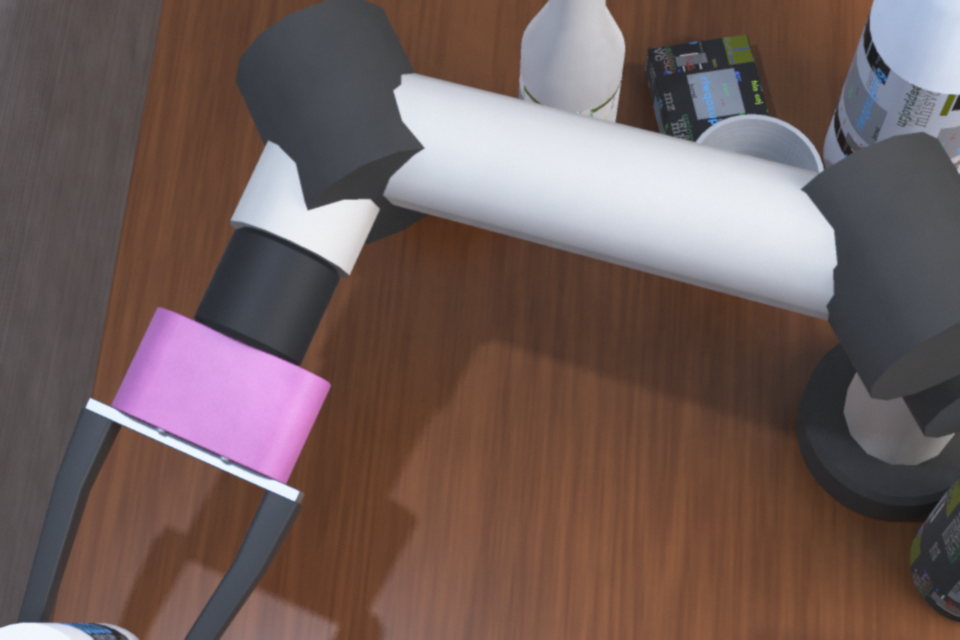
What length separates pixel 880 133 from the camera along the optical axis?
111.9 centimetres

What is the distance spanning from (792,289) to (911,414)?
0.650 ft

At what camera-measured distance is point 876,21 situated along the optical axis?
106.0 cm

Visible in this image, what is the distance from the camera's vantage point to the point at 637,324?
116.9 centimetres

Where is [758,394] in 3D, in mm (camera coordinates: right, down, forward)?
(170, 46, 1151)

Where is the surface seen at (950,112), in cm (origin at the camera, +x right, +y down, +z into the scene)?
(26.9, -11.9, 107.6)

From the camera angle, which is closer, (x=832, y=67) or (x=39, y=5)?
(x=832, y=67)

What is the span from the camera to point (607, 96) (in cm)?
109.7

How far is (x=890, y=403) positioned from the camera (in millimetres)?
1031

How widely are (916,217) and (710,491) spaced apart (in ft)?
1.081

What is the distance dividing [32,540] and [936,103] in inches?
37.11

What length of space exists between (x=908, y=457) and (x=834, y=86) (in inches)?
11.01

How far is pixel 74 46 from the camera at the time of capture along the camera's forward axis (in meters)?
1.676

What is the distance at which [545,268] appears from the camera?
3.885 feet

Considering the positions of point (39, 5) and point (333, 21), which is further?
point (39, 5)

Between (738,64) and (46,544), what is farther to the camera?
(738,64)

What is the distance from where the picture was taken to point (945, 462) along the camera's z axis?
43.17 inches
